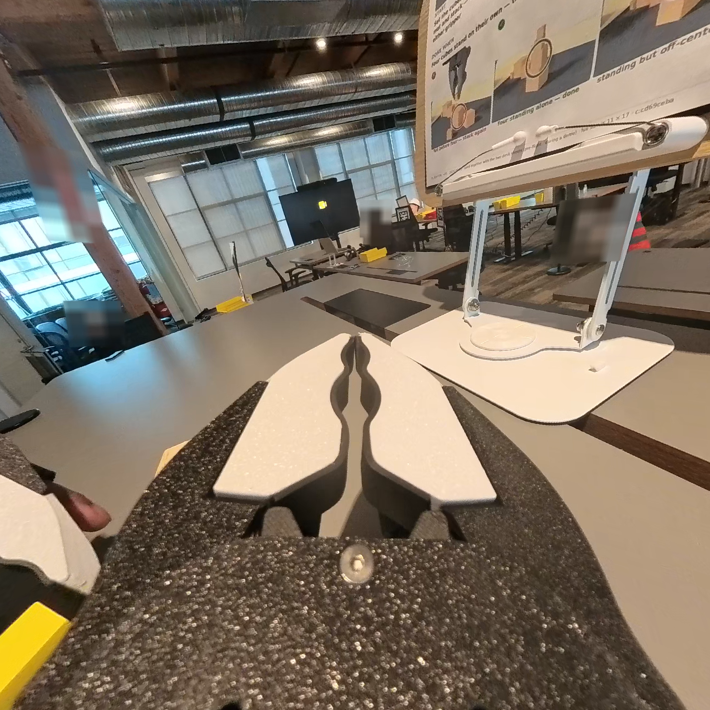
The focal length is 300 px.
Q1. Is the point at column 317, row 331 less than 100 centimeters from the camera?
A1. yep

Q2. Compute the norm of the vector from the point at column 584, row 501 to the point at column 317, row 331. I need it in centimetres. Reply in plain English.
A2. The segment joining the point at column 584, row 501 and the point at column 317, row 331 has a length of 41.3 centimeters.

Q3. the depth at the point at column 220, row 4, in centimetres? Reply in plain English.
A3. The distance from the camera to the point at column 220, row 4 comes out to 186.0 centimeters.

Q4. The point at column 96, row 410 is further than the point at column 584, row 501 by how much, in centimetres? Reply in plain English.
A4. Relative to the point at column 584, row 501, the point at column 96, row 410 is further back by 29.3 centimeters.

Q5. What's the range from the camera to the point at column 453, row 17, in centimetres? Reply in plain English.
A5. The distance from the camera to the point at column 453, row 17 comes out to 29.7 centimeters.

